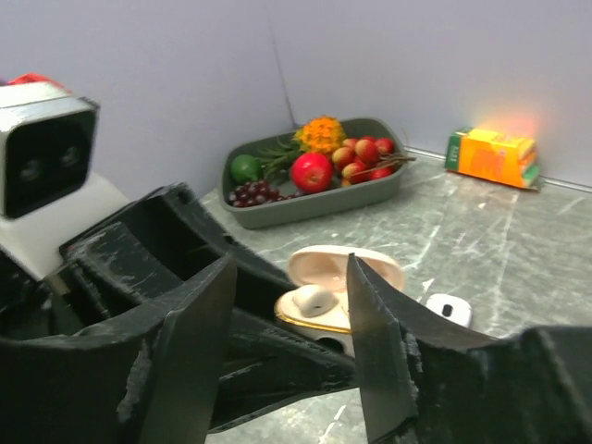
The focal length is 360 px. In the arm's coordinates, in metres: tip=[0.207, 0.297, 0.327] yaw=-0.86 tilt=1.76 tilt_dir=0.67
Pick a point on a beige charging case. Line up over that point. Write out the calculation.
Beige charging case: at (313, 310)
Going straight down, the gripper lands at: (299, 291)
Gap right in the picture ≈ 0.006 m
Gap up in the picture ≈ -0.009 m
Picture right, in the arm's axes = (cos(yaw), sin(yaw)) = (cos(-0.86), sin(-0.86)) = (0.652, -0.758)
Picture up, in the arm's axes = (-sin(yaw), cos(yaw)) = (0.758, 0.652)
Move = gap right × picture right + gap up × picture up = 0.006 × (0.652, -0.758) + (-0.009) × (0.758, 0.652) = (-0.003, -0.010) m
Goal = tip + move = (0.207, 0.297) + (-0.003, -0.010) = (0.204, 0.287) m
Distance to move = √((-0.003)² + (-0.010)²) = 0.010 m
Lined up already (within 0.02 m)? 0.010 < 0.02, so yes
